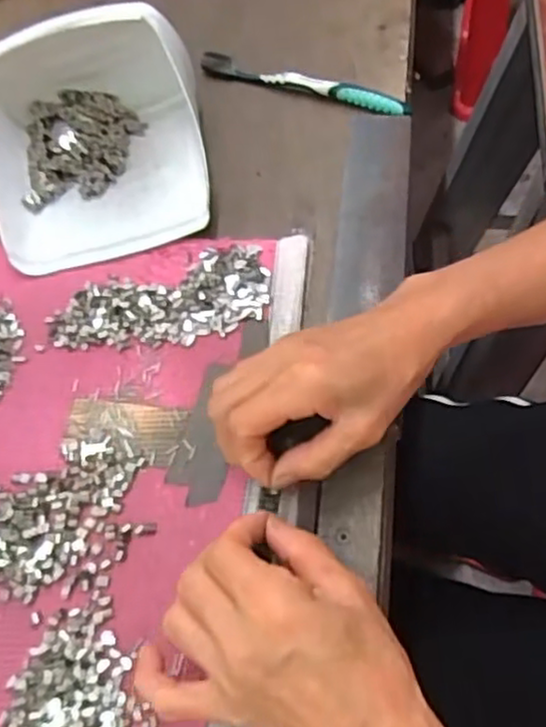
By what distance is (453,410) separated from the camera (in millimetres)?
558

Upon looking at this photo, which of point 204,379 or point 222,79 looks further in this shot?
point 222,79

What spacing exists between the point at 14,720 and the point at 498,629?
1.156ft

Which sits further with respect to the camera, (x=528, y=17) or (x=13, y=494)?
(x=528, y=17)

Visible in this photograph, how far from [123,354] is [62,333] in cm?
4.7

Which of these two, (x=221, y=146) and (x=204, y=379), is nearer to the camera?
(x=204, y=379)

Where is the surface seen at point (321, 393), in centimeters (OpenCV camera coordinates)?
(2.6, 1.4, 34.4)

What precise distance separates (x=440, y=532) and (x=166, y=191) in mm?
351

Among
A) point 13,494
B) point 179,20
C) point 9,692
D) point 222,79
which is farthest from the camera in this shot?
point 179,20

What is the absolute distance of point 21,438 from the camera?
450mm

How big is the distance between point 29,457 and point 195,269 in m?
0.154

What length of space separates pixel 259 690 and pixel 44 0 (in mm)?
660

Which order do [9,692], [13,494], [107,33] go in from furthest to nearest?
[107,33] > [13,494] > [9,692]

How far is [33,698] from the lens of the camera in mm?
376

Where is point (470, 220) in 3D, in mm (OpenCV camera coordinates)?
(330, -239, 1085)

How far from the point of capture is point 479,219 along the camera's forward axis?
1085 mm

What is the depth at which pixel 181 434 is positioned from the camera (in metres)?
0.430

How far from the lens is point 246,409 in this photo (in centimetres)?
35.9

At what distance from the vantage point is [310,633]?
29.5 cm

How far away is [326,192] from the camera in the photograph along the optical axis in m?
0.500

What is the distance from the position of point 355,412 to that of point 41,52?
35.9 cm

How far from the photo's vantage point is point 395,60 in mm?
550

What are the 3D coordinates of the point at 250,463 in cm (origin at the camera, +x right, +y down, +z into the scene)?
(-0.9, 5.2, 37.3)
